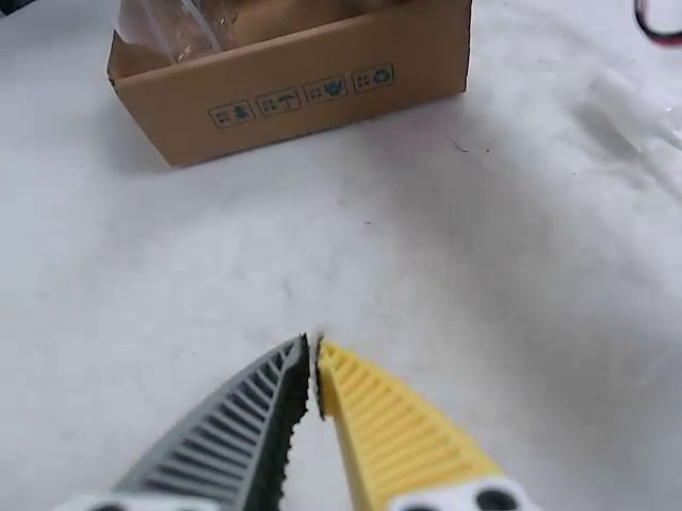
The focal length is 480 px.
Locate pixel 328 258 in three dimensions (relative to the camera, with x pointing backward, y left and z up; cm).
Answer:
(-22.9, 0.7, 0.0)

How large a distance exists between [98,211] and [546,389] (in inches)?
9.93

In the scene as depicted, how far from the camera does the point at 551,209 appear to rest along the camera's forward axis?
210 millimetres

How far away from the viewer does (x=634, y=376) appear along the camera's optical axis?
169mm

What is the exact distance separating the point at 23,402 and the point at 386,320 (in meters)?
0.17

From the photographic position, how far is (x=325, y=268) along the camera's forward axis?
22.6 cm

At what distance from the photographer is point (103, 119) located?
0.33 m

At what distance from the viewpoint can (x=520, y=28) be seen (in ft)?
0.89

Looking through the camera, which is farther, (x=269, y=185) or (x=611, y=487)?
(x=269, y=185)

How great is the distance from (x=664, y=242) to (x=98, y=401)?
0.816 feet

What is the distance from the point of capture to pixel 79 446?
20.6 cm

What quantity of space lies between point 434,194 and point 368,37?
80 mm

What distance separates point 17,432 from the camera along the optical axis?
21.2 cm

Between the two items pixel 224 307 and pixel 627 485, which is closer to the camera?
pixel 627 485

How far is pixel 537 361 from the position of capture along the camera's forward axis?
17.9 cm

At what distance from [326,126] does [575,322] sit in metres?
0.16

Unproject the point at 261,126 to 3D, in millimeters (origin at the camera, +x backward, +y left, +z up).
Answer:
(-266, 45, 72)

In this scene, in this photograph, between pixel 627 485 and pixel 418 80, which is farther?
pixel 418 80

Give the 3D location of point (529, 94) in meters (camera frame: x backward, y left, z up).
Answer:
(-0.247, -0.095, 0.083)

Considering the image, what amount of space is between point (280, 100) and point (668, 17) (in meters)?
0.20

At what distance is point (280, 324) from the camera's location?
214mm
